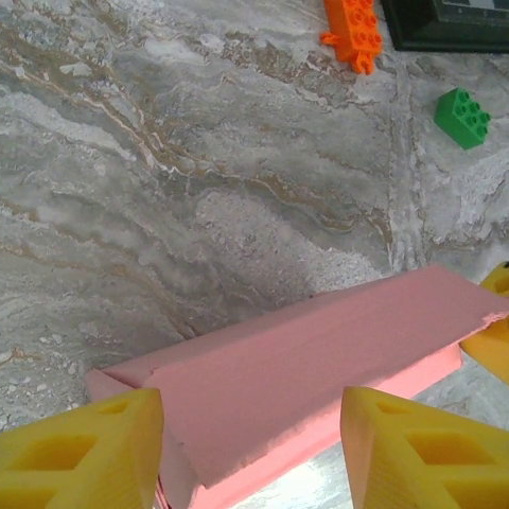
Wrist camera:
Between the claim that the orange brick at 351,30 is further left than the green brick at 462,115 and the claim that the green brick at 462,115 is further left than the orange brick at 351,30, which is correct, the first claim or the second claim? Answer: The first claim.
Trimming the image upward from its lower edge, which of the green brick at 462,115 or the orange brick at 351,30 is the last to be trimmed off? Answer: The orange brick.
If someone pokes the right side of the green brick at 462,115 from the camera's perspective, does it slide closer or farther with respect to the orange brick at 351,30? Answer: Closer.
